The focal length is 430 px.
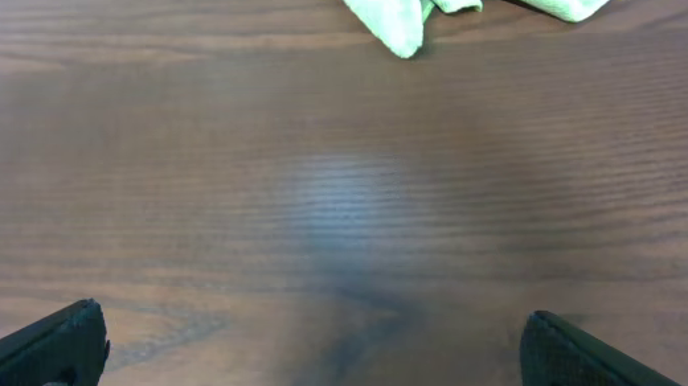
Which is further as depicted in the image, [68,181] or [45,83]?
[45,83]

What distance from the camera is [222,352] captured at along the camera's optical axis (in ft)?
0.626

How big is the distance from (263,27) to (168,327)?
0.212 m

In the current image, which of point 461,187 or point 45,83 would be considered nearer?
point 461,187

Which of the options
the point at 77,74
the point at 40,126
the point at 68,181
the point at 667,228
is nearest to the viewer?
the point at 667,228

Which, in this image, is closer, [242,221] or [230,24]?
[242,221]

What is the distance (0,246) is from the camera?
219mm

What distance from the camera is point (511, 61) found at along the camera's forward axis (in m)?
0.277

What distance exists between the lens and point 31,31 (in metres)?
0.311

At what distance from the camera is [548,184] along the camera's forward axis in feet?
0.757

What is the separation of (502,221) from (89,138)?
0.245m

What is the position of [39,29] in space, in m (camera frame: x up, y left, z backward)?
(0.127, 0.236, -0.311)

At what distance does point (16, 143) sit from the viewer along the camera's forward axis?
255 millimetres

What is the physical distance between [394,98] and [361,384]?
0.532 feet

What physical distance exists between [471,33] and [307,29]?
0.365ft

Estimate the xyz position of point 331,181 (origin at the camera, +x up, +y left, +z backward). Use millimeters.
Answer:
(6, 7, -235)

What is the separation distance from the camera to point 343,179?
0.236 metres

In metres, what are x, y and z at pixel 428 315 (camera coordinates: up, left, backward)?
(-0.055, -0.038, -0.198)

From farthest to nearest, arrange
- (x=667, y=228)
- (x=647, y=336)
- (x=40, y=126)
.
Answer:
1. (x=40, y=126)
2. (x=667, y=228)
3. (x=647, y=336)

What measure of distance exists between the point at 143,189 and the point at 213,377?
0.112 meters

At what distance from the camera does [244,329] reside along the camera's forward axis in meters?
0.196

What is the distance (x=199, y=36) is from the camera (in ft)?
0.982

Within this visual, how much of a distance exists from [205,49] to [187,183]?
11.1cm
